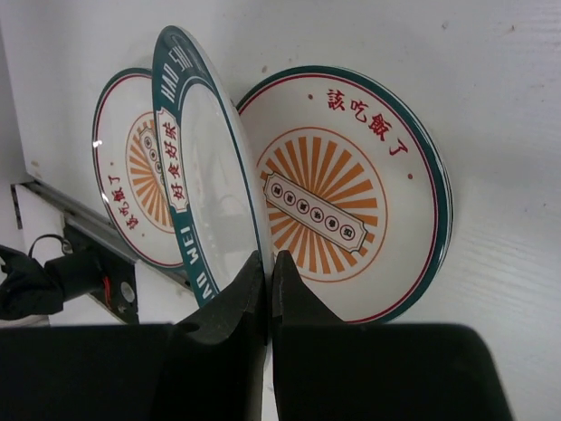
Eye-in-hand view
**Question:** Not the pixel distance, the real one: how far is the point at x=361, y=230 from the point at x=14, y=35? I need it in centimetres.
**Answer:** Approximately 60.1 centimeters.

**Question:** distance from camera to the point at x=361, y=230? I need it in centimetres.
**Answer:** I'd estimate 23.6 centimeters.

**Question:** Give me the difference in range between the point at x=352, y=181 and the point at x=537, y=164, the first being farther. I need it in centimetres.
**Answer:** 5.2 centimeters farther.

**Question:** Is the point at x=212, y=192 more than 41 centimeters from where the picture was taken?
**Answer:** Nope.

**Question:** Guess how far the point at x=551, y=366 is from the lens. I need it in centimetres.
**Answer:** About 19.6 centimeters.

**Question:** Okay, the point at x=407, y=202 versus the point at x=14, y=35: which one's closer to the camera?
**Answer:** The point at x=407, y=202 is closer to the camera.

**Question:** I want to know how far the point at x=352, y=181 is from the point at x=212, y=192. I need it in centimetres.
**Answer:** Close to 8.9 centimeters.

